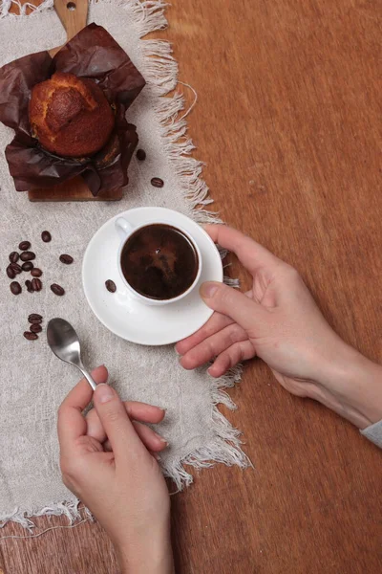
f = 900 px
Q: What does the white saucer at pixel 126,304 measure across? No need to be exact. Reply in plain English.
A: Edge to edge, the white saucer at pixel 126,304 spans 12 centimetres.
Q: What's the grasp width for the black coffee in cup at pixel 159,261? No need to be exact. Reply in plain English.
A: From the image, the width of the black coffee in cup at pixel 159,261 is estimated at 7 centimetres.
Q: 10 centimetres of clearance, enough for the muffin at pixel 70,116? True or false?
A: true
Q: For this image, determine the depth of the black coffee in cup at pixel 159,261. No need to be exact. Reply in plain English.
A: The scene depth at the black coffee in cup at pixel 159,261 is 76 centimetres.
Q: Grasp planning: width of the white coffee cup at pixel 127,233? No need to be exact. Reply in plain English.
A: The span of the white coffee cup at pixel 127,233 from edge to edge is 7 centimetres.
